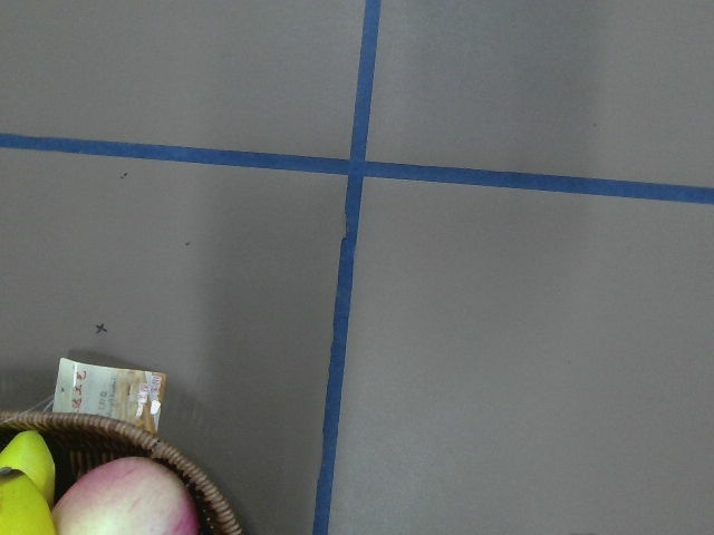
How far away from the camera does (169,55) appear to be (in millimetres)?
351

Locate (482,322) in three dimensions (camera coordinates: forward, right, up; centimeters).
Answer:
(33.1, 8.0, -3.7)

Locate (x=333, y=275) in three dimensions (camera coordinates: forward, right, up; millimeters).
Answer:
(341, -17, -7)

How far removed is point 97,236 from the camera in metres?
0.357

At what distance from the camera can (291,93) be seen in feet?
1.124

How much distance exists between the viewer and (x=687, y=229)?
0.318 metres

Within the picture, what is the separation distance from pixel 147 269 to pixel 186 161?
7.9cm

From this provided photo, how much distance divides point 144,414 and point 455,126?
282 millimetres

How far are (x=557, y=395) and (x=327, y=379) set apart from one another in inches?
5.80

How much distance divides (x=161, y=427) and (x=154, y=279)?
0.101 m

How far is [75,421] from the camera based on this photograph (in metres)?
0.310

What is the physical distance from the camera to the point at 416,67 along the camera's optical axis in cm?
33.4

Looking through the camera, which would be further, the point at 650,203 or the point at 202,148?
the point at 202,148

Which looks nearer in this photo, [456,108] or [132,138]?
[456,108]

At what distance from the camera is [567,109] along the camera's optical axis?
0.325 metres

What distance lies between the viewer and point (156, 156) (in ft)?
1.156

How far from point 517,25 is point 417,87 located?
0.073 meters

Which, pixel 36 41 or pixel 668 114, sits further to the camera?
pixel 36 41

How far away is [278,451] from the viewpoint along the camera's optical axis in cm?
34.4

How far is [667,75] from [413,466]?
0.294 metres

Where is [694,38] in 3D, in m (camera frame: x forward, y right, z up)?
(0.317, 0.208, 0.141)
